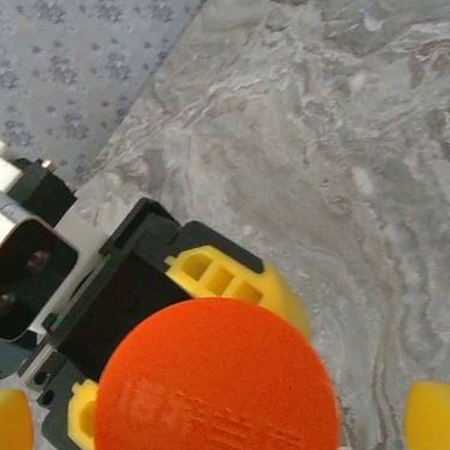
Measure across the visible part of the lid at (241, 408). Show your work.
True size ≈ 4.9 cm
Opposite edges: (94, 408), (336, 408)
Apparent size = 336 − 94 = 242 px
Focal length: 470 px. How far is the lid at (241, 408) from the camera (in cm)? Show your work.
Distance from the camera = focal length × true size / apparent size = 470 × 4.9 / 242 = 9.5 cm
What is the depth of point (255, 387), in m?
0.10
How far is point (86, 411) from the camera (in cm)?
17.2
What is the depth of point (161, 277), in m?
0.21
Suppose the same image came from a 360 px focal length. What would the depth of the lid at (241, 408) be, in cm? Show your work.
Distance from the camera = focal length × true size / apparent size = 360 × 4.9 / 242 = 7.3 cm
